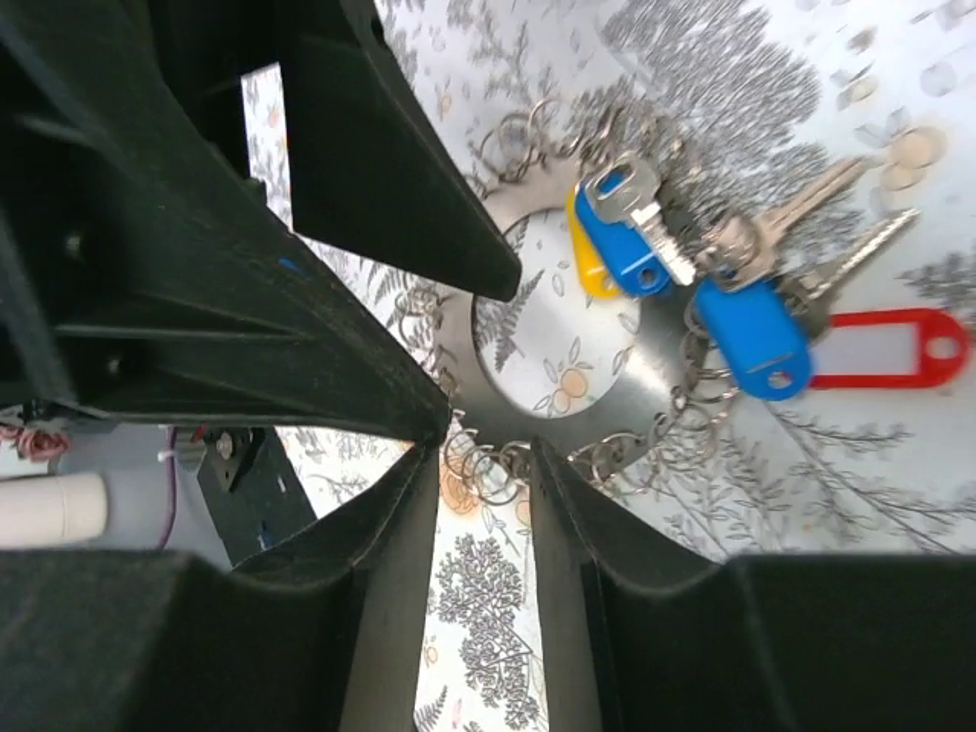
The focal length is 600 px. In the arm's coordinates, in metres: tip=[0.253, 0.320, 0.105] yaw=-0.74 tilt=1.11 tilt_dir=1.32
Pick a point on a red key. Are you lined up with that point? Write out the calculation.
Red key: at (940, 339)
Where the gripper would land if it went straight down: (660, 433)
Gap right in the image ≈ 0.083 m
Gap up in the image ≈ 0.030 m
Image right, in the arm's axes = (cos(yaw), sin(yaw)) = (cos(-0.74), sin(-0.74)) = (0.738, -0.674)
Image up, in the arm's axes = (-sin(yaw), cos(yaw)) = (0.674, 0.738)
Move = gap right * image right + gap up * image up = 0.083 * (0.738, -0.674) + 0.030 * (0.674, 0.738) = (0.081, -0.034) m
New position = tip + move = (0.253, 0.320) + (0.081, -0.034) = (0.334, 0.286) m
Length of the move = sqrt(0.081^2 + (-0.034)^2) = 0.088 m
Lined up (within 0.02 m)? 0.088 >= 0.02, so no
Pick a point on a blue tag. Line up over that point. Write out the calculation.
Blue tag: at (751, 324)
Where the gripper would land if it went straight down: (660, 433)
Gap right in the image ≈ 0.038 m
Gap up in the image ≈ 0.036 m
Image right, in the arm's axes = (cos(yaw), sin(yaw)) = (cos(-0.74), sin(-0.74)) = (0.738, -0.674)
Image up, in the arm's axes = (-sin(yaw), cos(yaw)) = (0.674, 0.738)
Move = gap right * image right + gap up * image up = 0.038 * (0.738, -0.674) + 0.036 * (0.674, 0.738) = (0.052, 0.001) m
New position = tip + move = (0.253, 0.320) + (0.052, 0.001) = (0.305, 0.321) m
Length of the move = sqrt(0.052^2 + 0.001^2) = 0.052 m
Lined up to begin with (within 0.02 m)? 0.052 >= 0.02, so no
